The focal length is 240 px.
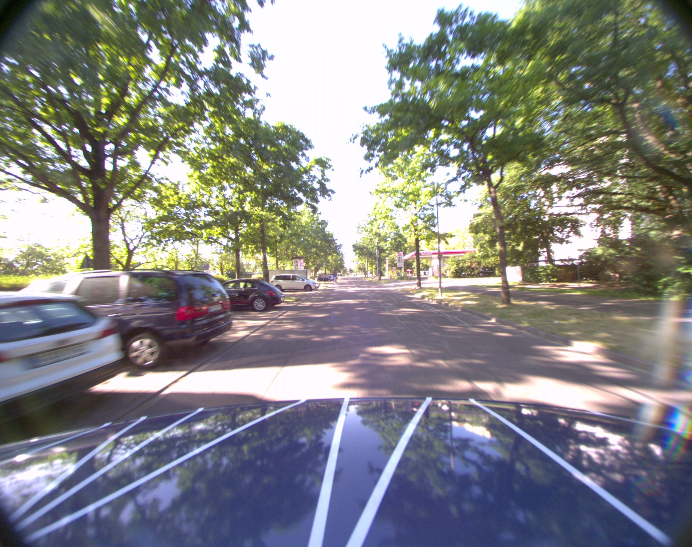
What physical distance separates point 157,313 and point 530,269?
25.8 meters

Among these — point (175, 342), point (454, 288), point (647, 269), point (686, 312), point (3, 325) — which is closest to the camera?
point (3, 325)

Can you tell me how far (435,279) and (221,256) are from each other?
29936mm

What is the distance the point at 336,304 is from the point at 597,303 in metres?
11.1

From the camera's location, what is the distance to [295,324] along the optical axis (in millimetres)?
8429

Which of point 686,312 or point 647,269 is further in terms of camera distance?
point 647,269

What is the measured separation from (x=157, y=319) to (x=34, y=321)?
1.56m

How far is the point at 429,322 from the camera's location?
26.1 feet

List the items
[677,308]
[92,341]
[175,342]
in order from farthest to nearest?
1. [677,308]
2. [175,342]
3. [92,341]

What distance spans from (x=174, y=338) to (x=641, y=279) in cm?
1811

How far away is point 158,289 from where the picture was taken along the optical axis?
4.31 metres

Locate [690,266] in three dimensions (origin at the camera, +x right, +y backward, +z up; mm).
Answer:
(12755, -9031, 345)

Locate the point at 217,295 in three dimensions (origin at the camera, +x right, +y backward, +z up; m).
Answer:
(-2.91, -5.45, -0.42)

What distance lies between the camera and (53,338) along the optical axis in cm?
270

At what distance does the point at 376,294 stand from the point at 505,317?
11.1m

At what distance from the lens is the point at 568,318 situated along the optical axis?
729 cm

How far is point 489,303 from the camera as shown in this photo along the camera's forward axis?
10943 millimetres

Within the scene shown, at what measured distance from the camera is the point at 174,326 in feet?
13.7

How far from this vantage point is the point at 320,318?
9.40m

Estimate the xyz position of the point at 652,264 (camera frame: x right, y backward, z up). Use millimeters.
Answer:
(13247, -10543, 521)

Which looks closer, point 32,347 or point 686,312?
point 32,347

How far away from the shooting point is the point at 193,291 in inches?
185

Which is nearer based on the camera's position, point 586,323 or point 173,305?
point 173,305
